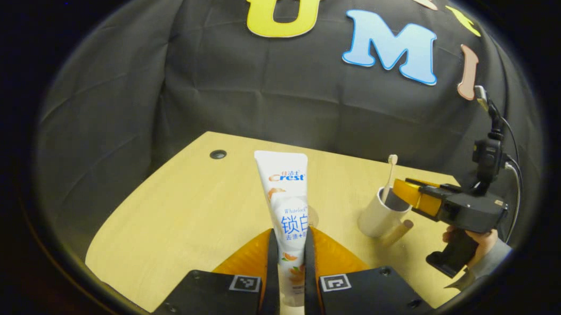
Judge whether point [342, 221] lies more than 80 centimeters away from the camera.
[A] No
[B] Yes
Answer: [A]
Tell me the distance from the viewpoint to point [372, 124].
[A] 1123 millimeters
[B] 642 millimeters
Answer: [B]
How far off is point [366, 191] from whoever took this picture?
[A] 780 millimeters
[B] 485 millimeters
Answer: [B]
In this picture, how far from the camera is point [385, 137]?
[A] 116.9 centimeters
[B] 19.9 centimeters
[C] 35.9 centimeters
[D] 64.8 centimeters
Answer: [D]
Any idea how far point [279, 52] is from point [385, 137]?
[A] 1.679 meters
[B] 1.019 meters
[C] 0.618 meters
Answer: [C]
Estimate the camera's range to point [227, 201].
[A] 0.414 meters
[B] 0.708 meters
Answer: [A]
